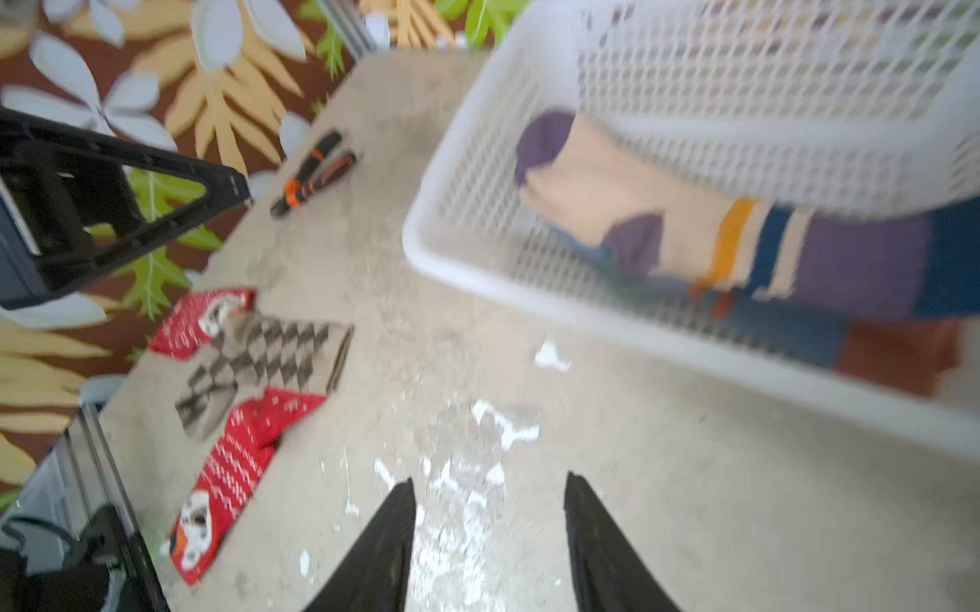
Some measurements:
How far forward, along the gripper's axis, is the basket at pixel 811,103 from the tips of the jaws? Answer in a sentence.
Measured along the approach axis, the fingertips are short of the basket at pixel 811,103 by 23.9 cm.
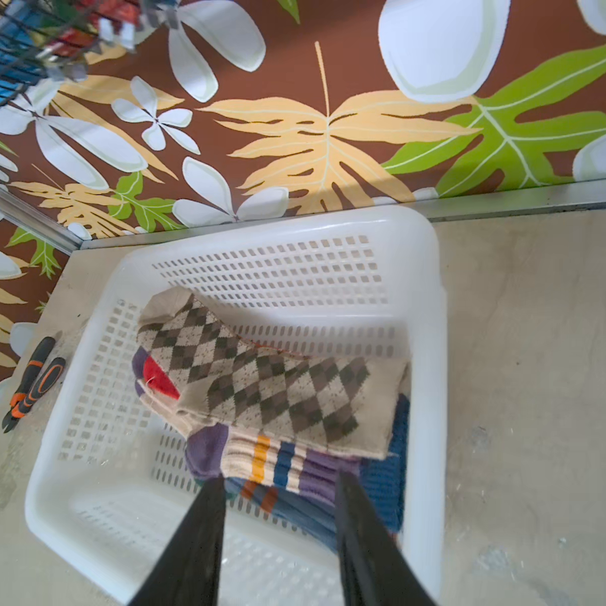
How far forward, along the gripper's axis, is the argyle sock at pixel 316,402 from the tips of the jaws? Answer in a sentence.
Measured along the approach axis, the fingertips are short of the argyle sock at pixel 316,402 by 13.3 cm.
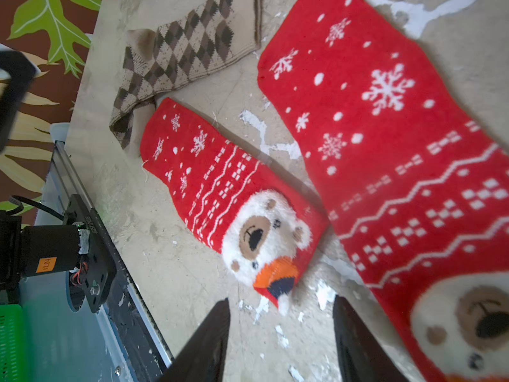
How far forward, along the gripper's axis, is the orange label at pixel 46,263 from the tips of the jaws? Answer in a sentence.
Measured along the approach axis, the fingertips are short of the orange label at pixel 46,263 by 14.5 cm.
